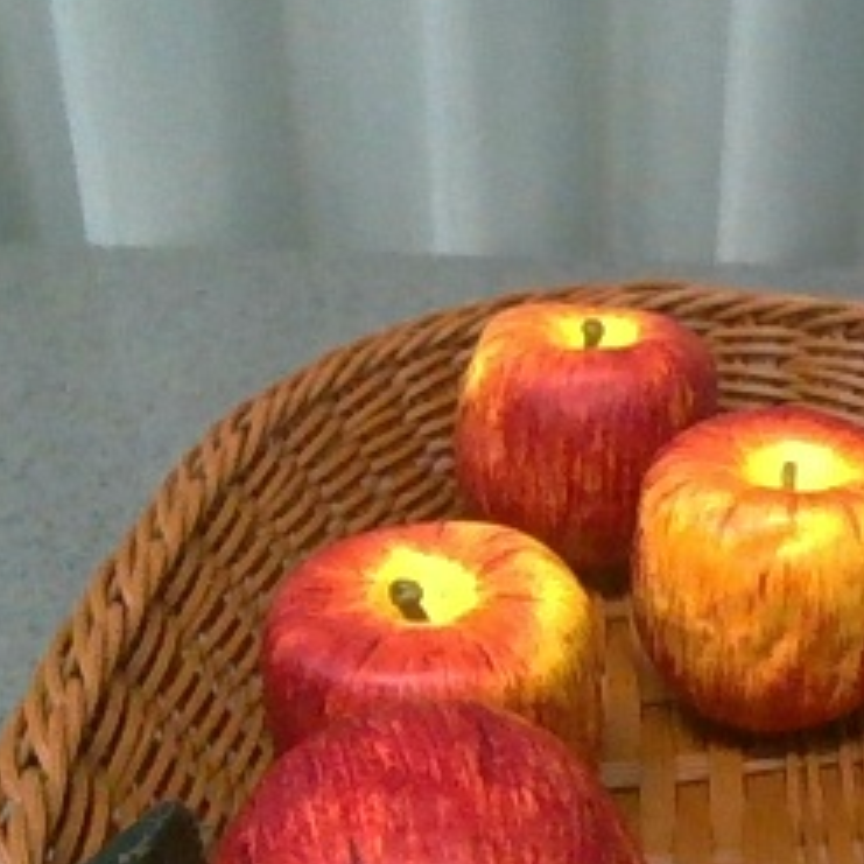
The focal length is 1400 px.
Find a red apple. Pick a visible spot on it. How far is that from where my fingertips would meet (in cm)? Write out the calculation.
Where the fingertips would meet: pixel (763, 819), depth ≈ 10.2 cm
Red apple: pixel (452, 610), depth ≈ 26.8 cm
Ahead = object depth − fingertip depth = 26.8 − 10.2 = 16.6 cm
Right of the fingertips ≈ -4.5 cm
Down from the fingertips ≈ -0.5 cm
Straight-line distance = √(ahead² + right² + down²) = √(16.6² + (-4.5)² + (-0.5)²) = 17.2 cm
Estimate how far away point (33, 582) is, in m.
0.406
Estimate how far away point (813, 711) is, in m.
0.315
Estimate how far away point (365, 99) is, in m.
0.646
